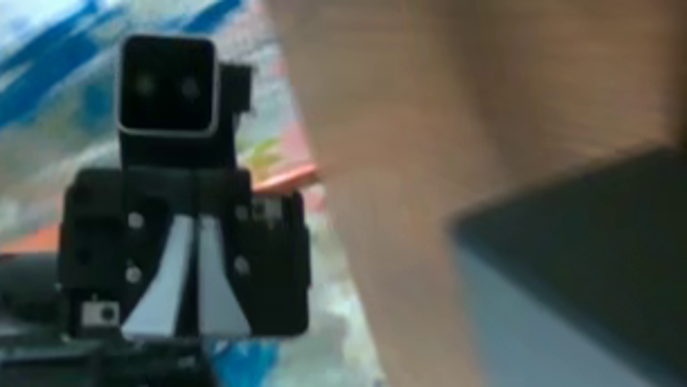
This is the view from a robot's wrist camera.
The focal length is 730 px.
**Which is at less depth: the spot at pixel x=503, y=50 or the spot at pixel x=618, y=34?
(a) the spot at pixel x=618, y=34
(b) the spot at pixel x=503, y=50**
a

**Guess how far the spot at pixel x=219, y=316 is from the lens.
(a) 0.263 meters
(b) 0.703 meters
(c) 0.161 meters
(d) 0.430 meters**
a

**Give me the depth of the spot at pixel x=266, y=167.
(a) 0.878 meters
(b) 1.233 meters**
b

